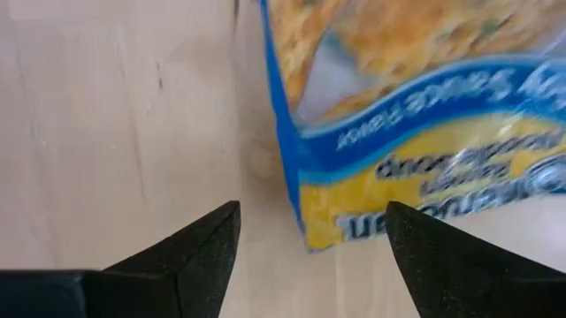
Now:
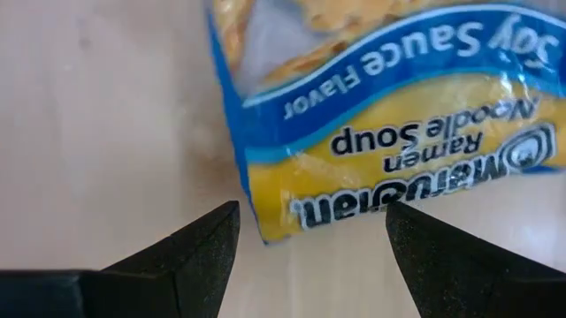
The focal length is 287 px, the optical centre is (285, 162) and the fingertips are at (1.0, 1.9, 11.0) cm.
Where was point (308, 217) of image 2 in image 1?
[352, 231]
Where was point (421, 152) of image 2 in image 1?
[455, 177]
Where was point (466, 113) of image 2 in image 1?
[497, 144]
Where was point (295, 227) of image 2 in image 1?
[340, 239]
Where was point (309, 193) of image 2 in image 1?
[354, 210]
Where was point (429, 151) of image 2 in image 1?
[462, 176]
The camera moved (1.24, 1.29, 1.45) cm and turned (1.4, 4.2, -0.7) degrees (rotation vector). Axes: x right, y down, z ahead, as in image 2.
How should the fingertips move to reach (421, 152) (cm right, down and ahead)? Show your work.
In image 1: (455, 177)
Lens distortion: small
Without the rotation = (455, 177) rotated by (-1.4, -4.2, 0.7) degrees = (428, 185)
Shift in y = 185 - 152 = 33 px
Pixels from centre = 185 - 162 = 23 px
Depth = (focal length * move down - pixels from centre * move ahead) / shift = (287 * 1.29 - 23 * 1.45) / 33 = (370.23 - 33.35) / 33 = 336.88 / 33 = 10.2 cm
Right of the camera = (x - centre x) * depth / focal length = (421 - 285) * 10.2 / 287 = 4.8 cm
Down from the camera = (y - centre y) * depth / focal length = (152 - 162) * 10.2 / 287 = -0.4 cm
Offset = (right, down, depth) - fingertips = (4.8, -0.4, 10.2) - (1.0, 1.9, 11.0) = (3.8, -2.3, -0.8) cm
Between the fingers? no
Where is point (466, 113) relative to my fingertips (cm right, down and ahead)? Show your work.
In image 1: (497, 144)
Lens distortion: small
Without the rotation = (497, 144) rotated by (-1.4, -4.2, 0.7) degrees = (466, 154)
Shift in y = 154 - 113 = 41 px
Pixels from centre = 154 - 162 = -8 px
Depth = (focal length * move down - pixels from centre * move ahead) / shift = (287 * 1.29 - (-8) * 1.45) / 41 = (370.23 - (-11.6)) / 41 = 381.83 / 41 = 9.3 cm
Right of the camera = (x - centre x) * depth / focal length = (466 - 285) * 9.3 / 287 = 5.9 cm
Down from the camera = (y - centre y) * depth / focal length = (113 - 162) * 9.3 / 287 = -1.6 cm
Offset = (right, down, depth) - fingertips = (5.9, -1.6, 9.3) - (1.0, 1.9, 11.0) = (4.9, -3.5, -1.7) cm
Between the fingers? no
